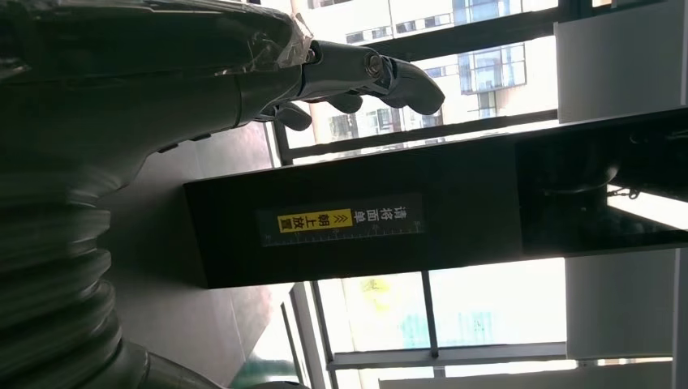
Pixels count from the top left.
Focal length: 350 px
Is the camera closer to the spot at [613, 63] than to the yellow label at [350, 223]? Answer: No
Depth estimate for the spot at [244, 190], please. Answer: 391 millimeters
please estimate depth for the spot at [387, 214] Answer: 371 millimeters
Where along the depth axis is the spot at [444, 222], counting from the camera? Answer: 362 millimeters
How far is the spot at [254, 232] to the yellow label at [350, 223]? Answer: 110 millimeters
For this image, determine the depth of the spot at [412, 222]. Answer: 368 millimeters
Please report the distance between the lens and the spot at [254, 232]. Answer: 396 millimeters
